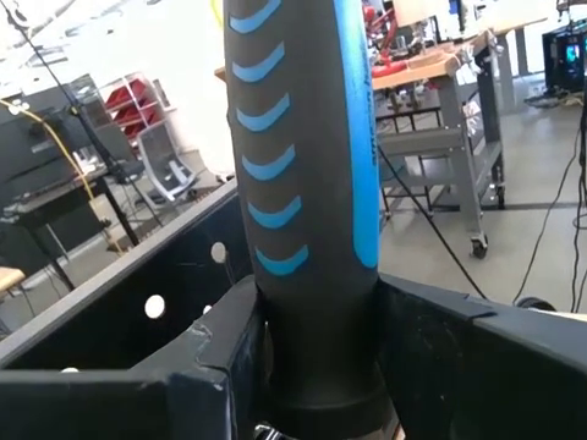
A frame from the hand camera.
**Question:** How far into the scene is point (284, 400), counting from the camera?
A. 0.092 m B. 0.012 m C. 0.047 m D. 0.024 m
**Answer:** A.

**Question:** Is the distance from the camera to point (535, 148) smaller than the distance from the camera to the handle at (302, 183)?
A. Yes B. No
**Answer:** B.

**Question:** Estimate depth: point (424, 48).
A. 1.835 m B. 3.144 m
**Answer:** A.

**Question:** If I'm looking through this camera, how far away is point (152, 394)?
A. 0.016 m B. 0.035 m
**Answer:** B.

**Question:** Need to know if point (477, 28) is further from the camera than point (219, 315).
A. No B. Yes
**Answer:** B.

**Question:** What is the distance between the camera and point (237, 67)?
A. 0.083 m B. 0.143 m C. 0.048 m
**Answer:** A.

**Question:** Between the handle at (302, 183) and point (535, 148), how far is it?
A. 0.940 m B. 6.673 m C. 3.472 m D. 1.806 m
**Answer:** C.

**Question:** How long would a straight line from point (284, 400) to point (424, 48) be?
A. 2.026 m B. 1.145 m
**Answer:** A.

